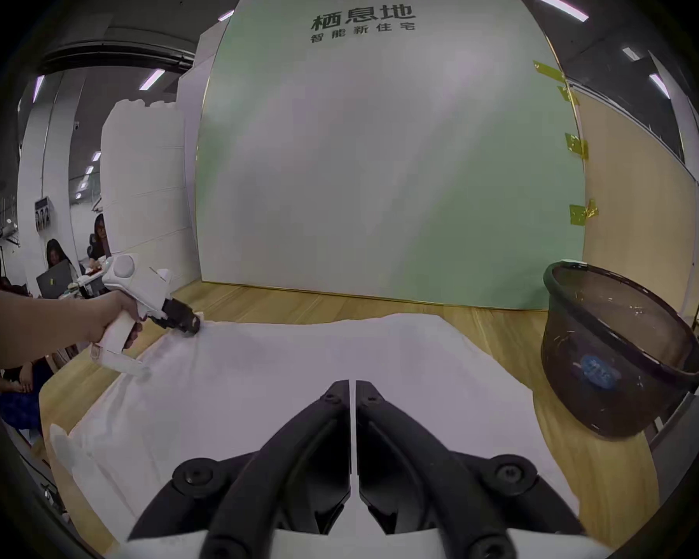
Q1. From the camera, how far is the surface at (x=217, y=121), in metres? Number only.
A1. 0.520

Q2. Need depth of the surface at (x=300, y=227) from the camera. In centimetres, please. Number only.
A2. 53.6

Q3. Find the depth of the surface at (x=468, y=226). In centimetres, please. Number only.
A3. 42.7

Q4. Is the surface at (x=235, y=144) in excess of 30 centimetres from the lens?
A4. yep

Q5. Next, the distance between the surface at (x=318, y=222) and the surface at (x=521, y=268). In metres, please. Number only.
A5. 0.496

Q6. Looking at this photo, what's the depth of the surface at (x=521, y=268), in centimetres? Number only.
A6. 40.9

